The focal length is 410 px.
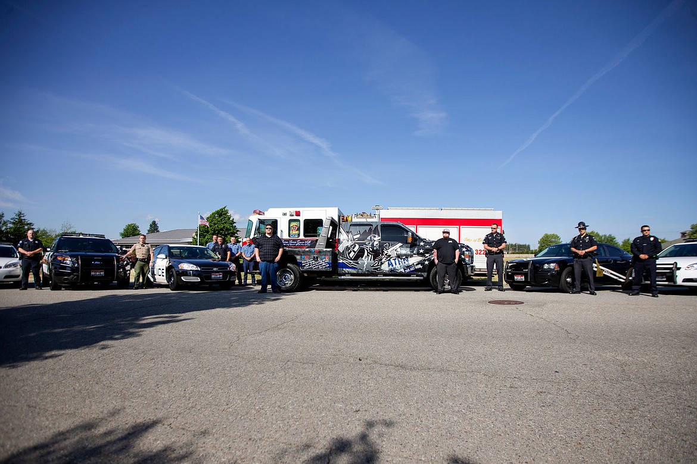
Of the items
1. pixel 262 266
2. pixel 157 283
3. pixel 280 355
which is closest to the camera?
pixel 280 355

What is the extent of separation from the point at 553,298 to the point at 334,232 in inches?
273

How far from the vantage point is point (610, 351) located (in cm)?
502

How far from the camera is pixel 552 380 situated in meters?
3.97

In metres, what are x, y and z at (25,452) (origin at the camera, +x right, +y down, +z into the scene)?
(-2.02, 1.38, 2.60)

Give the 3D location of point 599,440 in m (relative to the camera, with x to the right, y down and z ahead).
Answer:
(1.71, 1.42, 2.82)

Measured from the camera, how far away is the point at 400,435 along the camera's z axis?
114 inches

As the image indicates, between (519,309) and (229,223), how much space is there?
5447cm

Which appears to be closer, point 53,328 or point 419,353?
point 419,353

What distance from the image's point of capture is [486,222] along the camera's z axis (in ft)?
59.3

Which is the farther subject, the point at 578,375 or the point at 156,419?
the point at 578,375

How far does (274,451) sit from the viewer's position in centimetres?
267

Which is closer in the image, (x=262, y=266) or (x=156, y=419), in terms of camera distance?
(x=156, y=419)

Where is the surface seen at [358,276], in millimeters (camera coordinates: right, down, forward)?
(324, 1379, 12883)

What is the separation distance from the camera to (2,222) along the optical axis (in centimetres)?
4259

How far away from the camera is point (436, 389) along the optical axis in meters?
3.76

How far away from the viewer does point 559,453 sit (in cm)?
266

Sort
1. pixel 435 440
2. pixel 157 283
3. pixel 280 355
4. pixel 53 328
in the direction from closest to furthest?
pixel 435 440 → pixel 280 355 → pixel 53 328 → pixel 157 283

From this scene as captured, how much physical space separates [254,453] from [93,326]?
500cm

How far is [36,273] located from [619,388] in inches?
599

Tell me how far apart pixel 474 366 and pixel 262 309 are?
5.03 m

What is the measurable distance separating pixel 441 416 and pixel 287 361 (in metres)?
1.97

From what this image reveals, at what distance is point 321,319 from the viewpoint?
7266 mm
